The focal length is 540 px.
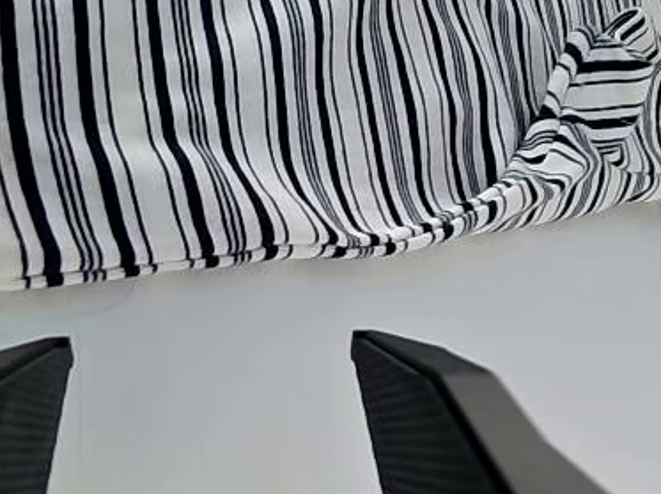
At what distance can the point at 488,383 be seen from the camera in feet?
0.24

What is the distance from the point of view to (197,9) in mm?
153

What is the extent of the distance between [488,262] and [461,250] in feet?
0.04

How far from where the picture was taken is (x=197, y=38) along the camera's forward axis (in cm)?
15.1

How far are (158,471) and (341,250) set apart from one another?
8.2 centimetres

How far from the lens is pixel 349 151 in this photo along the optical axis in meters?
0.18

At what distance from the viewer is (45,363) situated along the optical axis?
84 mm

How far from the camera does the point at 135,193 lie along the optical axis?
0.420 ft

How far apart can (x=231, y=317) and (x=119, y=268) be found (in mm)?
34

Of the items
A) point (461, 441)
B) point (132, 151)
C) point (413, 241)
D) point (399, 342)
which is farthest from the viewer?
point (413, 241)

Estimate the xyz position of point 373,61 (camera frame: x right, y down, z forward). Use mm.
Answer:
(13, -62, 191)

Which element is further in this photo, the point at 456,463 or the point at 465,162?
the point at 465,162

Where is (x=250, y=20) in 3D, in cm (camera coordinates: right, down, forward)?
(-2.4, -6.7, 16.3)

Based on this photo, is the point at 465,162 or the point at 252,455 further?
the point at 465,162

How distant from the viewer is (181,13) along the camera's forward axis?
15.0 centimetres

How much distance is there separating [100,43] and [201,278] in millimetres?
66

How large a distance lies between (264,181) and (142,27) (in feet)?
0.17

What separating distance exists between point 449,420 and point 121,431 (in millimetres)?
86

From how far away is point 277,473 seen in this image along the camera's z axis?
14.2cm

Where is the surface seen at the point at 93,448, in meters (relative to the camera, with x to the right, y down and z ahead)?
(-0.055, 0.048, 0.116)

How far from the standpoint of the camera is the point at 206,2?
15.6 centimetres

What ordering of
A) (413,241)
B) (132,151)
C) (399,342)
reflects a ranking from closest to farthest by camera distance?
(399,342) < (132,151) < (413,241)

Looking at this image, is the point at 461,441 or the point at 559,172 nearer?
the point at 461,441
